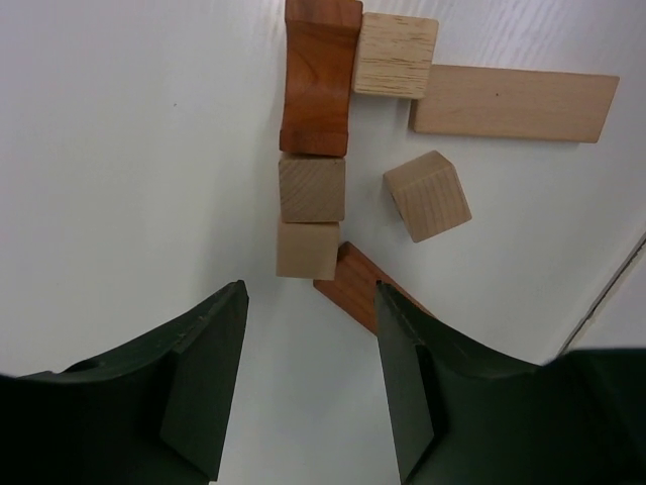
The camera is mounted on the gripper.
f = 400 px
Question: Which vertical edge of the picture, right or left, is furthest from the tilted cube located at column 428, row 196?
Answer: left

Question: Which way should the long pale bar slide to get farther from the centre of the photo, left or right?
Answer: right

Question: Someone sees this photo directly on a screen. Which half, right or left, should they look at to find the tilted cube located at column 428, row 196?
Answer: right

